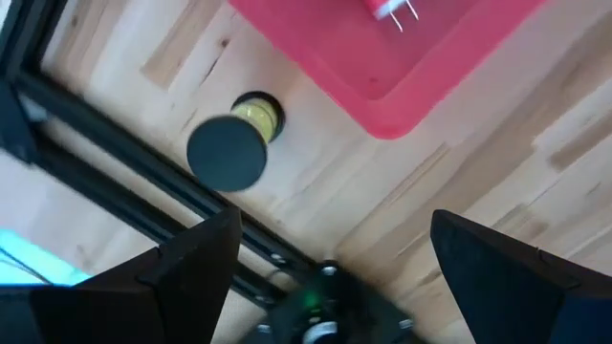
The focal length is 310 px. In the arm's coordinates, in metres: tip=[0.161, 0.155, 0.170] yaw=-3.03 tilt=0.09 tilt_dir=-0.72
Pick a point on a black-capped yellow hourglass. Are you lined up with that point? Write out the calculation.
Black-capped yellow hourglass: pixel (232, 147)
Where the gripper would land: (332, 142)
Error right in the picture ≈ -0.058 m
Error up in the picture ≈ 0.016 m
Picture right, in the arm's axes = (cos(yaw), sin(yaw)) = (cos(-3.03), sin(-3.03)) = (-0.994, -0.111)
Picture up, in the arm's axes = (-sin(yaw), cos(yaw)) = (0.111, -0.994)
Move = error right × picture right + error up × picture up = -0.058 × (-0.994, -0.111) + 0.016 × (0.111, -0.994) = (0.059, -0.009) m
New position = tip + move = (0.161, 0.155) + (0.059, -0.009) = (0.220, 0.146) m
Length of the move = √(0.059² + (-0.009)²) = 0.060 m
Lined up (within 0.02 m)? 0.060 ≥ 0.02, so no
